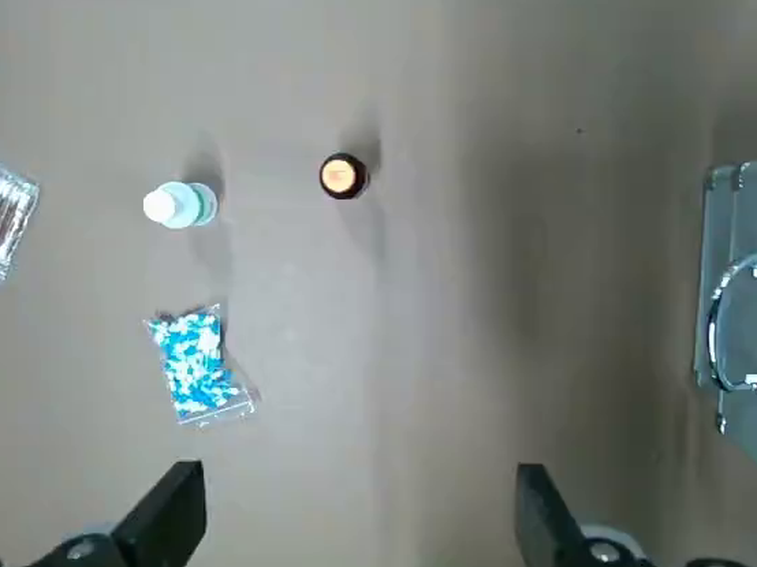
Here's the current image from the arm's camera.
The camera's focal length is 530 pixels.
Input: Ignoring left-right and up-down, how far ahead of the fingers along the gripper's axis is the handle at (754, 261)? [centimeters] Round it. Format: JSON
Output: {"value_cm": 27}
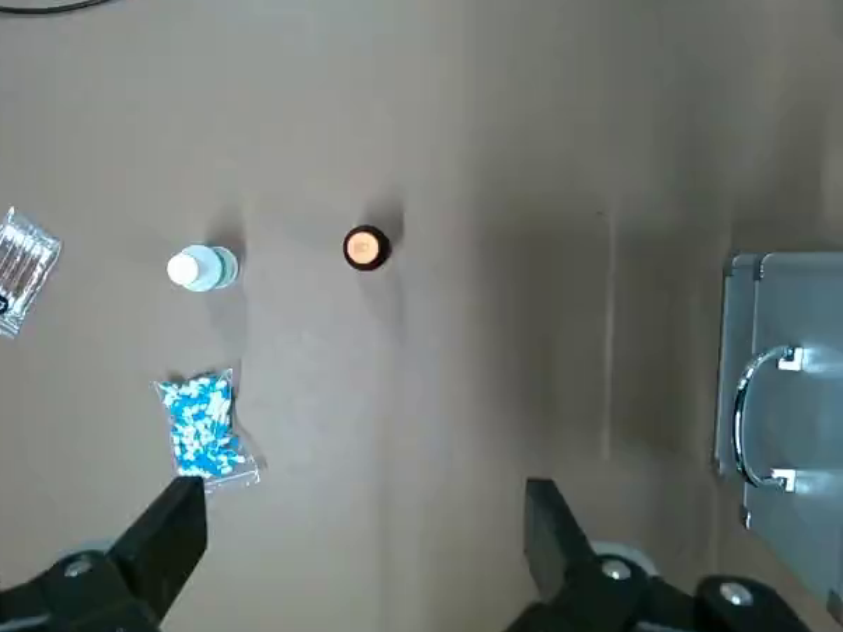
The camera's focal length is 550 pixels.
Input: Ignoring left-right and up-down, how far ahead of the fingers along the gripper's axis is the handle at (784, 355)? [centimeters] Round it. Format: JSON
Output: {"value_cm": 27}
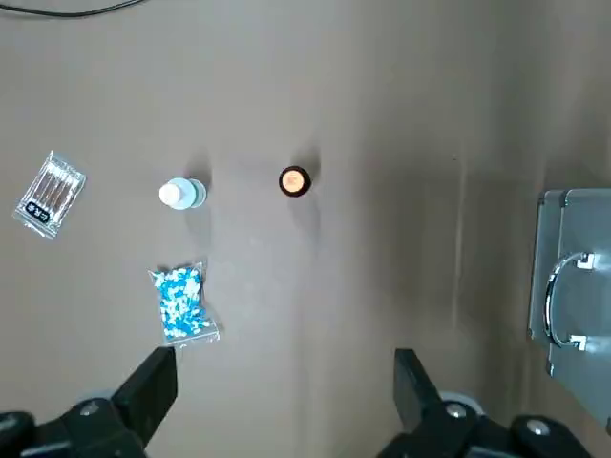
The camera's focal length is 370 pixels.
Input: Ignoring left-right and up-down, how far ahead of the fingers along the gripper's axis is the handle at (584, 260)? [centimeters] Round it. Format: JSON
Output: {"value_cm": 27}
